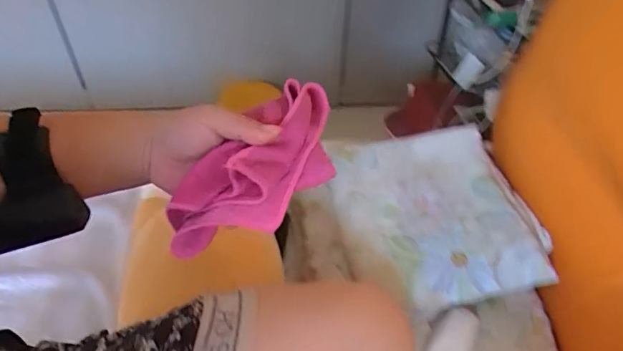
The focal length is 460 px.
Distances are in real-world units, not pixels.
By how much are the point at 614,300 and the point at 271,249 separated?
48.3 centimetres

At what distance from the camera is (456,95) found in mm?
1071

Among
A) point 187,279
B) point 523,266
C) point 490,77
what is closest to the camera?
point 523,266

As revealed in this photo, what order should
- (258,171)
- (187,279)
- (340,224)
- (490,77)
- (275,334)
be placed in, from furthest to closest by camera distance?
(490,77) > (187,279) > (340,224) > (275,334) > (258,171)

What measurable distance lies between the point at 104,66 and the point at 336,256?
1144 mm

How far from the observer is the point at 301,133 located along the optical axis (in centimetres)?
37.3

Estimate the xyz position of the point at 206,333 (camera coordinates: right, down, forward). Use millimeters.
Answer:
(-96, 145, 422)

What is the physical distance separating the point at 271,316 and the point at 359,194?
0.282 m

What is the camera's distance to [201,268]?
30.47 inches

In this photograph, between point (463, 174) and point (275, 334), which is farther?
point (463, 174)

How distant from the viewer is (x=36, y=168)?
34.8cm

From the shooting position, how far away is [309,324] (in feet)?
1.445

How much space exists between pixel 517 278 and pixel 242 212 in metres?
0.371

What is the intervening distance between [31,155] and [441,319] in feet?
1.590

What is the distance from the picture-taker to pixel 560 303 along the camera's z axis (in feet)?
1.872

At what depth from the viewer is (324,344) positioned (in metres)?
0.422

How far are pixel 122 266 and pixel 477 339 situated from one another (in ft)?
1.880

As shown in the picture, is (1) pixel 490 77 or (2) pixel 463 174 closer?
(2) pixel 463 174

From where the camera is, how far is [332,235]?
0.681 metres

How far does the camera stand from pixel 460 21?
1078mm

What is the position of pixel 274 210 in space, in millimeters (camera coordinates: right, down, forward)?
(-27, 26, 343)

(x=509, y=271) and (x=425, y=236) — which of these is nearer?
(x=509, y=271)

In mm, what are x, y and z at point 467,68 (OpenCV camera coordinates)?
(393, -270, 1165)
